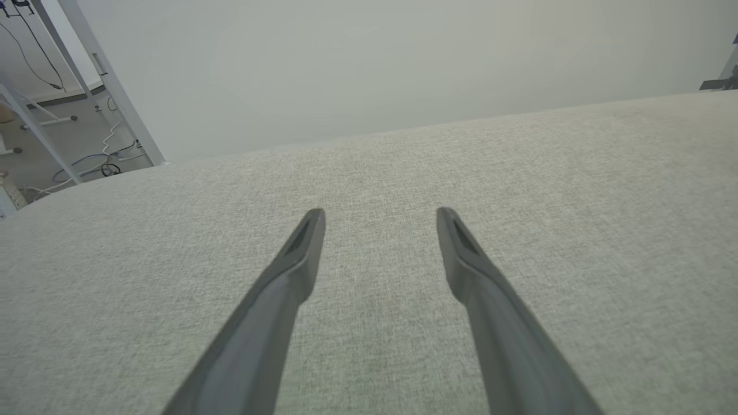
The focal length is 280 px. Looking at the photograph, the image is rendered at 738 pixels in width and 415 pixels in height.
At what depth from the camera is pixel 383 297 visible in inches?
5.52

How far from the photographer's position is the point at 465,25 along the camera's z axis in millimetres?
461

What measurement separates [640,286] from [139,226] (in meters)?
0.319

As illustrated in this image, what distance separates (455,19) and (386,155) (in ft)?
1.135

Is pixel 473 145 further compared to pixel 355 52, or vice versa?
pixel 355 52

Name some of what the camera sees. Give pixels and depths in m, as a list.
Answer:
- pale wall (369,63): 0.487 m

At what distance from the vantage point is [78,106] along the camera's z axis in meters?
2.027

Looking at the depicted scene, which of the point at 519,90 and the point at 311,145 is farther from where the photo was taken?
the point at 519,90

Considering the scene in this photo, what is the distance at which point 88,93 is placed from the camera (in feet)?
6.587

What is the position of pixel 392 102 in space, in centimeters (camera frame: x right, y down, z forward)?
(4.6, -18.3, 53.3)

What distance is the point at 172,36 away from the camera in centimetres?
43.8

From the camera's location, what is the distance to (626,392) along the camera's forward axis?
0.099 metres

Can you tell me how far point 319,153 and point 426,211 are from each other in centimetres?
14.4

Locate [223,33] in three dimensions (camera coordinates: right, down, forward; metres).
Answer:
(-0.233, -0.266, 0.442)

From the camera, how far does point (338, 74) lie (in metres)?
0.494

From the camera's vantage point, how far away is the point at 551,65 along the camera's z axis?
513 mm

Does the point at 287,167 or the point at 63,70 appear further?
the point at 63,70

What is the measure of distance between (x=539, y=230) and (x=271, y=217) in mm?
174
